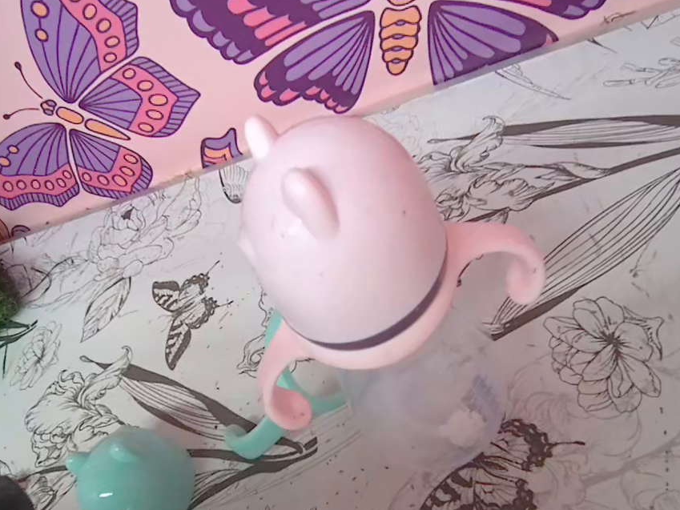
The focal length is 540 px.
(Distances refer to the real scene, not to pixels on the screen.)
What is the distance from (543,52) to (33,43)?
1.426 feet

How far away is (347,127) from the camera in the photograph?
0.17 metres

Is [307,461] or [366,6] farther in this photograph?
[366,6]

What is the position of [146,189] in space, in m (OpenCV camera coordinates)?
(-0.214, -0.065, 0.597)

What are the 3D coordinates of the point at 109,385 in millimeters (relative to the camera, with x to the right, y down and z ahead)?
(-187, 99, 419)

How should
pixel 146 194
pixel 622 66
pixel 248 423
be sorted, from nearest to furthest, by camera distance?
pixel 248 423 → pixel 622 66 → pixel 146 194

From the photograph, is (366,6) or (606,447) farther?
(366,6)

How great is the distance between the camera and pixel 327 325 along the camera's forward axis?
18.0 cm

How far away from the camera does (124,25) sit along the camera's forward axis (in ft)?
1.57

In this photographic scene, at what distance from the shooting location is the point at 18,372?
0.47 m

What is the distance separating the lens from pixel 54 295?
20.61 inches

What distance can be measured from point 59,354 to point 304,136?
0.40m

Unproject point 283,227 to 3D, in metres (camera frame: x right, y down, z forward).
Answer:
(-0.018, -0.007, 0.164)

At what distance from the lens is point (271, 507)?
0.30 metres

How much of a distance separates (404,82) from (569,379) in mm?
307

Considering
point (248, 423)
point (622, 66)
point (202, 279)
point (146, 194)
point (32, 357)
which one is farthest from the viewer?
point (146, 194)

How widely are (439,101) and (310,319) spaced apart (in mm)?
322

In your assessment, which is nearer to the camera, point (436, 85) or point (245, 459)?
point (245, 459)

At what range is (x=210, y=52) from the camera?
19.39 inches

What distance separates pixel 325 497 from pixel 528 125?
279 millimetres

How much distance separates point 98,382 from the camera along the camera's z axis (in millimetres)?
425

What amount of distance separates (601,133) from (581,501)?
228mm

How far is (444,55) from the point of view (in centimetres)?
49.0
